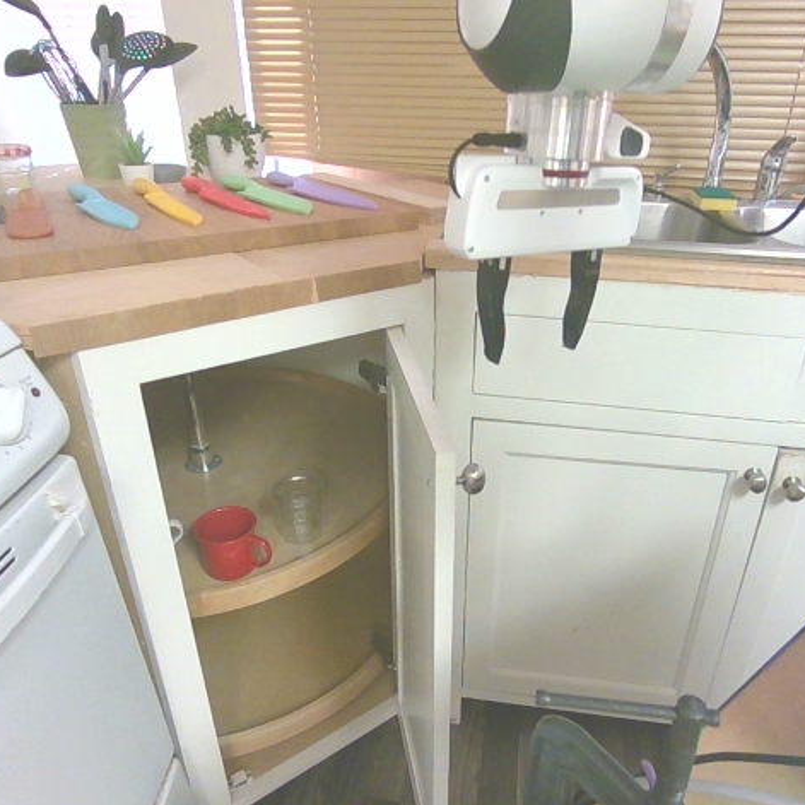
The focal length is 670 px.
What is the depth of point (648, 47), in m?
0.423
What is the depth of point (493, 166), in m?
0.521
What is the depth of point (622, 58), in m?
0.424
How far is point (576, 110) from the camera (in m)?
0.515
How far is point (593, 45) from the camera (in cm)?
40.8
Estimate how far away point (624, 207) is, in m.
0.611
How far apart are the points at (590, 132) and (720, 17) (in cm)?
11.9
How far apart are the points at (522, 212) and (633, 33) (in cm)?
16.4
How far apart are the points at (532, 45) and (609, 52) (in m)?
0.056
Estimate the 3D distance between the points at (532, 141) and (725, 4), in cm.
15.7
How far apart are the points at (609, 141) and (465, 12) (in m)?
0.180
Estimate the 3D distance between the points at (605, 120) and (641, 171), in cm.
8.2
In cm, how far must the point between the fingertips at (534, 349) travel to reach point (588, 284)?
7.9
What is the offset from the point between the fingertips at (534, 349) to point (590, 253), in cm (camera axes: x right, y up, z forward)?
4.9, 8.7, -2.2
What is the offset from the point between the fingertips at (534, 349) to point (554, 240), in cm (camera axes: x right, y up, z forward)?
1.0, 9.0, -6.0
